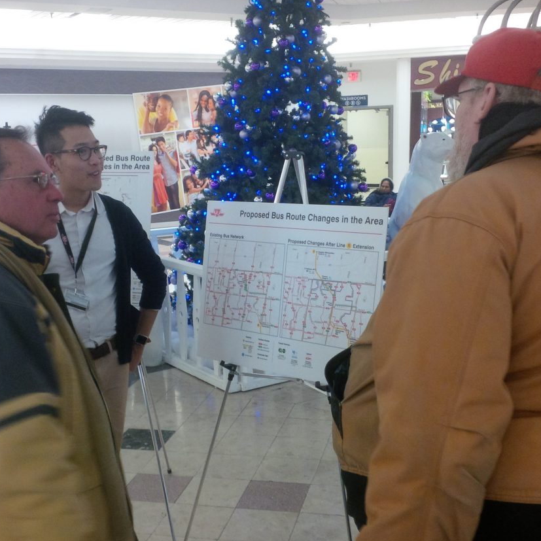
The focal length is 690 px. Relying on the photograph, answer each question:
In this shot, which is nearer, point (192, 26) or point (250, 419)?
point (250, 419)

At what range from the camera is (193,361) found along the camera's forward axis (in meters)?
5.13

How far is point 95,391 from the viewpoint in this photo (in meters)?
1.37

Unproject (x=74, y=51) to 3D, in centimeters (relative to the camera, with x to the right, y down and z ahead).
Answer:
(-247, -275, 863)

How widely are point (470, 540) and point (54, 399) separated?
715 mm

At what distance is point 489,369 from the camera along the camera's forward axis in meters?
1.02

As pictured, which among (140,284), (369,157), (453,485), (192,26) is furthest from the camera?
(369,157)

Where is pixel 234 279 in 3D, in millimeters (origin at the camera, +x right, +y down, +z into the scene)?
(-128, 33, 2445)

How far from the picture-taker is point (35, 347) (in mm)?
1188

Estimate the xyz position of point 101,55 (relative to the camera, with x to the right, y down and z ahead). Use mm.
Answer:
(-2191, -2783, 8915)

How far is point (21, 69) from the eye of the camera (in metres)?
8.60

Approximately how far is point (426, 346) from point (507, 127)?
0.37 m

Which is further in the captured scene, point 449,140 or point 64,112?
point 449,140

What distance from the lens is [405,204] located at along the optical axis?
14.7ft

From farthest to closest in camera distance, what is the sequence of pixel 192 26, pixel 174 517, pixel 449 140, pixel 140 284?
pixel 192 26 > pixel 449 140 > pixel 140 284 > pixel 174 517

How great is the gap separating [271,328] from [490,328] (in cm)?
139

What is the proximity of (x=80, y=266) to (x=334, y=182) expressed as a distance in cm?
280

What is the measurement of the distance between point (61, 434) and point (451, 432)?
2.09 ft

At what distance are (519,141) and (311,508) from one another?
231cm

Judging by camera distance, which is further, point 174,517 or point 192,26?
point 192,26

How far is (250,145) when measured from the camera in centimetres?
475

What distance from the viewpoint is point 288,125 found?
4.68 metres

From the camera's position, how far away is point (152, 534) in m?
2.85
